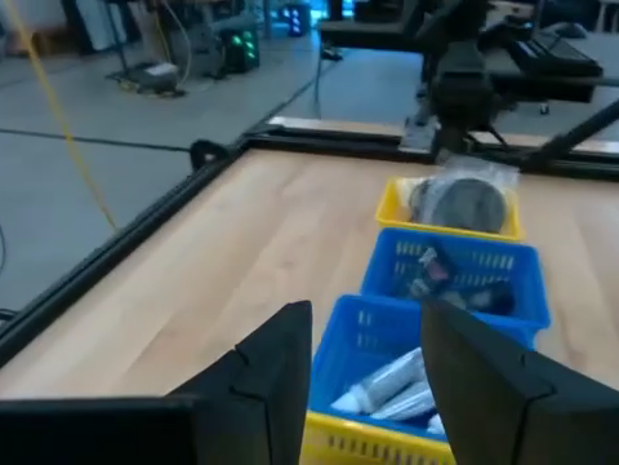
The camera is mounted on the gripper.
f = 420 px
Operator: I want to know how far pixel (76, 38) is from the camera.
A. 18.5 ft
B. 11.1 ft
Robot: A
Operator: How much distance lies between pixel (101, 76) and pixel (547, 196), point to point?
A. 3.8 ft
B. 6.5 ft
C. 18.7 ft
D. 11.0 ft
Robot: C
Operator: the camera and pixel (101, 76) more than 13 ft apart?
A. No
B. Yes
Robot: B
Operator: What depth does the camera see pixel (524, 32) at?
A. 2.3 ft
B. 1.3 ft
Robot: B
